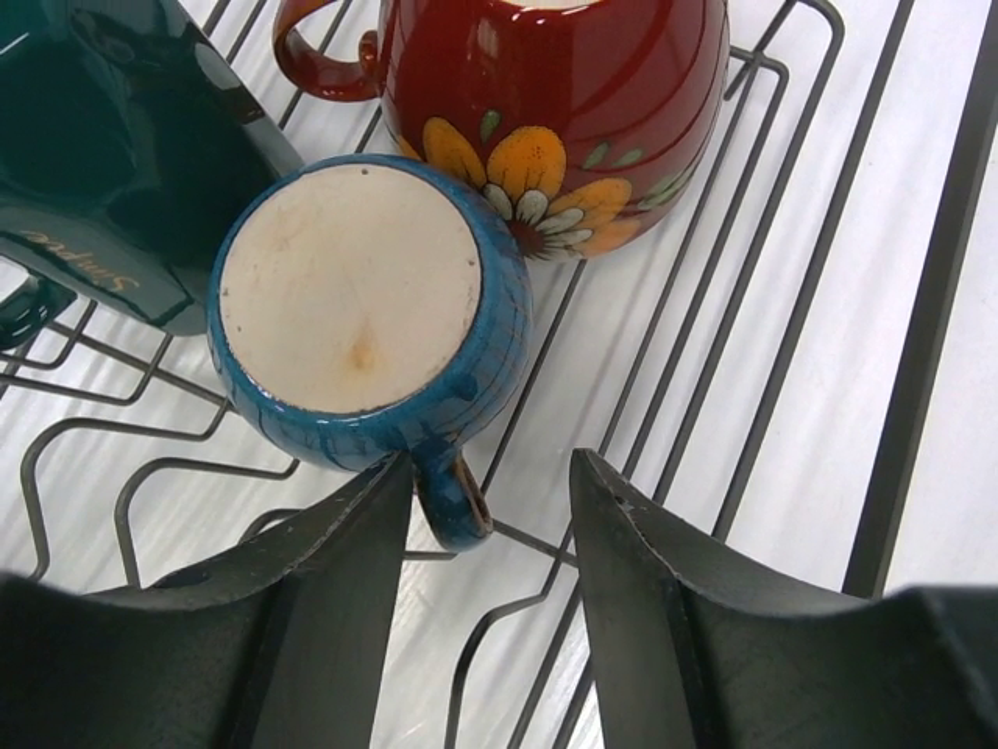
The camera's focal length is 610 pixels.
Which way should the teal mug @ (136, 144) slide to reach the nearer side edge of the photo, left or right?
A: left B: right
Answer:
A
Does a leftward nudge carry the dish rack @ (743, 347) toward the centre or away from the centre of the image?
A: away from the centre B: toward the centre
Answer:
B
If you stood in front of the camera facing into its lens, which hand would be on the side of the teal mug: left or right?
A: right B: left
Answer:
A
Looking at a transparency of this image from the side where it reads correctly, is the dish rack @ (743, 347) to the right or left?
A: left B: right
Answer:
B
